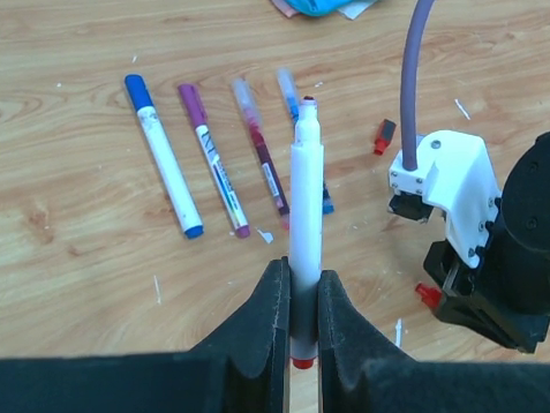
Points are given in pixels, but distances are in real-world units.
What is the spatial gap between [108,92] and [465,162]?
28.7 centimetres

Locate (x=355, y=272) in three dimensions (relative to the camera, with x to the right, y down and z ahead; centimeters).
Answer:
(6.8, 5.6, 37.5)

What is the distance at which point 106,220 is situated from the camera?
1.146ft

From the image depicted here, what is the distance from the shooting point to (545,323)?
283 mm

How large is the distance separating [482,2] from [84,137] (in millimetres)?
461

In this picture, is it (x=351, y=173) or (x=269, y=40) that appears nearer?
(x=351, y=173)

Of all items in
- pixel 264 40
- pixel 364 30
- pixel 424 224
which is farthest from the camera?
pixel 364 30

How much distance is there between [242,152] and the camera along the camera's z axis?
1.279 feet

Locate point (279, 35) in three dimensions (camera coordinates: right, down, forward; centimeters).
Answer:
(0.5, -16.5, 43.8)

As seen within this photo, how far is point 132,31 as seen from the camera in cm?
40.6

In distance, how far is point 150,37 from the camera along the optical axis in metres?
0.409

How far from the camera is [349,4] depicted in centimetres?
46.3

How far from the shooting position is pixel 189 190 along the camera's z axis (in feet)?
1.211

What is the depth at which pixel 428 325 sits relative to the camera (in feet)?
1.224

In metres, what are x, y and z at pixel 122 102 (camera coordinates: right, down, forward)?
(-0.125, -0.086, 0.383)

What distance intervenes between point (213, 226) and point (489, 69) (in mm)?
352

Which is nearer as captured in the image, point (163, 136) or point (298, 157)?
point (298, 157)

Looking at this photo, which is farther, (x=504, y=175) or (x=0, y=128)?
(x=504, y=175)

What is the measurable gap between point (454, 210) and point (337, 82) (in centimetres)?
23.2

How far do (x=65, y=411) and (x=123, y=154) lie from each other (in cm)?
35.6

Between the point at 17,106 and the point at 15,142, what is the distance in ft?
0.100

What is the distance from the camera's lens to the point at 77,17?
1.312 feet

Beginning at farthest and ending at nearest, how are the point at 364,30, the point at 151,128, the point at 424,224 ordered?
the point at 364,30
the point at 424,224
the point at 151,128
